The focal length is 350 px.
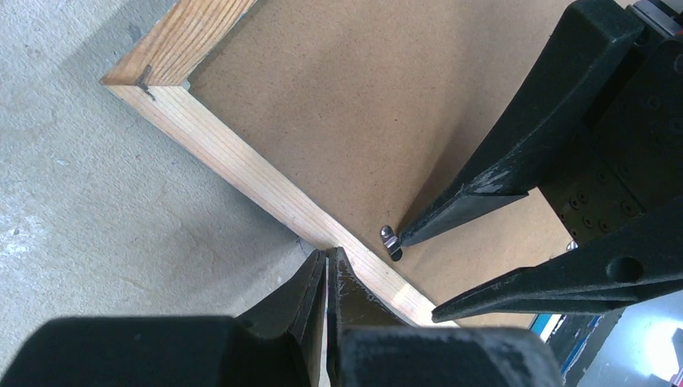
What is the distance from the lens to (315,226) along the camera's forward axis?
5.65 inches

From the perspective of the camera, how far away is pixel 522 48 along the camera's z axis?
0.201 metres

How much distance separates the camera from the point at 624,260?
0.105 meters

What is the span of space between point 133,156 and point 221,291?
0.212 feet

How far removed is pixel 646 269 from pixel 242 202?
138mm

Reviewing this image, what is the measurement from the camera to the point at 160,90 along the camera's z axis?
10.8 cm

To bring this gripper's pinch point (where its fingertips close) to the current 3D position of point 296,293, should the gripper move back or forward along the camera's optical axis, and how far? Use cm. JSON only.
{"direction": "back", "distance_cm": 5.4}

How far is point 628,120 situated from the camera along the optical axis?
0.116 m

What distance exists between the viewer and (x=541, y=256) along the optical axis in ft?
0.875

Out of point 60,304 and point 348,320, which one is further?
point 60,304

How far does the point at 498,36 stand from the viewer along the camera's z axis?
189mm

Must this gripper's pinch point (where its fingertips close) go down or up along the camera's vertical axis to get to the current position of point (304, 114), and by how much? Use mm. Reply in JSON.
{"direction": "up", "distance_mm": 58}

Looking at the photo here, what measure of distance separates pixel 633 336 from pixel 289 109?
535mm

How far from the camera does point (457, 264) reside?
0.215 m

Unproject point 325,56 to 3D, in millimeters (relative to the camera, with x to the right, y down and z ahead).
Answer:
(-8, -56, 139)

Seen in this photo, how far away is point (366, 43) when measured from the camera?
0.484 feet

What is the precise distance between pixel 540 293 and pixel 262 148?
0.116 metres

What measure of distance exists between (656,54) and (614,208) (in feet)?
0.199

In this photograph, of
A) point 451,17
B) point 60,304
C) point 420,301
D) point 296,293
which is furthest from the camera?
point 420,301

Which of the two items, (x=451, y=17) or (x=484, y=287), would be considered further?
(x=451, y=17)

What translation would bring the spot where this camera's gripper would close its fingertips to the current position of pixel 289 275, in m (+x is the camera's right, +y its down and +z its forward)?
(-0.019, 0.012, 0.015)

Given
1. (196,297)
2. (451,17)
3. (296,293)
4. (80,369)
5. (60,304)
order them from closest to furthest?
(80,369) < (296,293) < (60,304) < (196,297) < (451,17)

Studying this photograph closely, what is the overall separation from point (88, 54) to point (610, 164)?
7.28 inches

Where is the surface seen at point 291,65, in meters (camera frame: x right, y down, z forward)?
(-0.021, -0.051, 0.133)

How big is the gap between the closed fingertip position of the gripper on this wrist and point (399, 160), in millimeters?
59

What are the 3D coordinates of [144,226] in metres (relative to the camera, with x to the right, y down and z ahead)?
(-0.074, 0.011, 0.126)

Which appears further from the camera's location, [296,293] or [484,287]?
[484,287]
